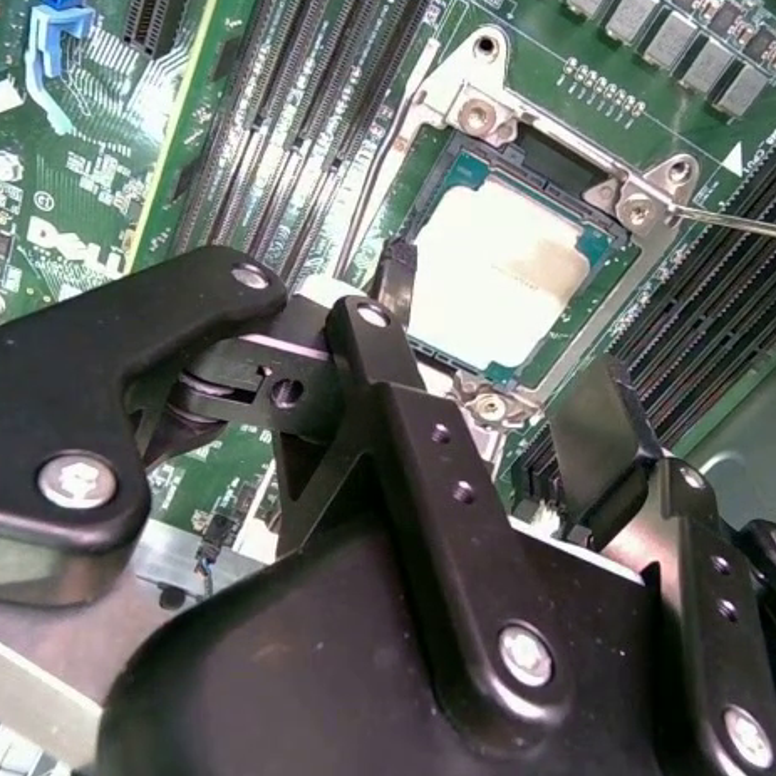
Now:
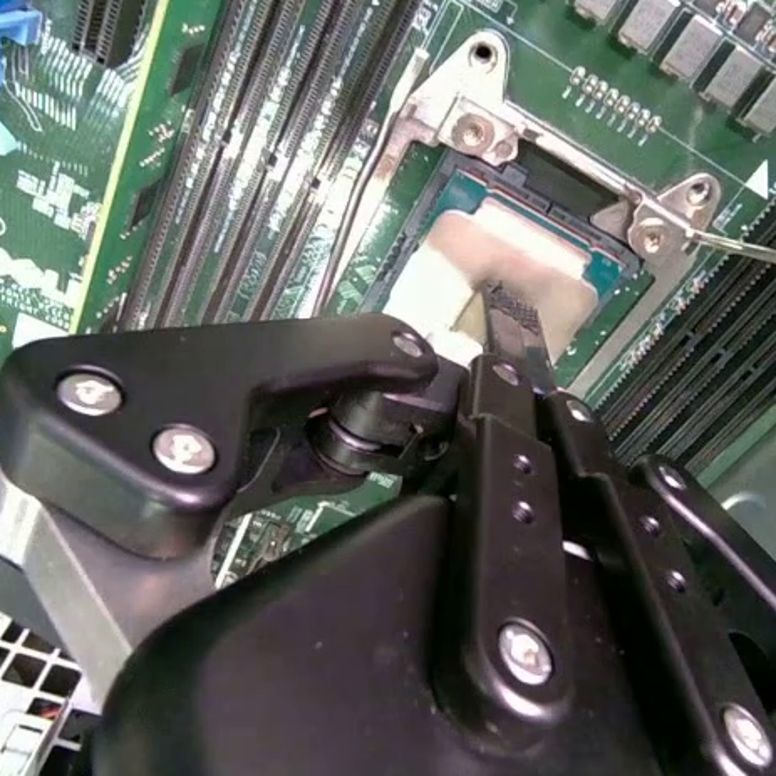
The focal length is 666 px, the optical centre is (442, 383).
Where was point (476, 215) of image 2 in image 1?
[480, 191]
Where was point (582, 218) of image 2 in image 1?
[575, 194]
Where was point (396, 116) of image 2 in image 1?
[409, 101]
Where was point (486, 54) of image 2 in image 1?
[489, 46]
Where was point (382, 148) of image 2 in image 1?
[396, 130]
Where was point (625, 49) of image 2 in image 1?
[612, 41]
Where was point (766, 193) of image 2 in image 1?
[741, 172]
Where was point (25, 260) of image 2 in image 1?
[71, 234]
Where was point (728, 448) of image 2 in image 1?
[711, 410]
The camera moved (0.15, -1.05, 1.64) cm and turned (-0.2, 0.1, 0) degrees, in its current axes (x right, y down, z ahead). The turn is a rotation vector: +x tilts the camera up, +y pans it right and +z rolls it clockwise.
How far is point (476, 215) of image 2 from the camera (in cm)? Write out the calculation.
In image 1: (480, 191)
Lens distortion: small
With the camera's turn undone = (480, 191) rotated by (0.2, -0.1, 0) degrees = (479, 188)
Shift in y = 188 - 215 = -27 px
Pixels from centre = 188 - 383 = -195 px
Depth = (focal length * move down - pixels from centre * move ahead) / shift = (666 * (-1.05) - (-195) * 1.64) / (-27) = (-699.3 - (-319.8)) / (-27) = -379.5 / (-27) = 14.1 cm
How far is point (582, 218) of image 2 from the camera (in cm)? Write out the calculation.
In image 1: (575, 194)
Lens distortion: small
With the camera's turn undone = (575, 194) rotated by (0.2, -0.1, 0) degrees = (574, 192)
Shift in y = 192 - 218 = -26 px
Pixels from centre = 192 - 383 = -191 px
Depth = (focal length * move down - pixels from centre * move ahead) / shift = (666 * (-1.05) - (-191) * 1.64) / (-26) = (-699.3 - (-313.24)) / (-26) = -386.06 / (-26) = 14.8 cm
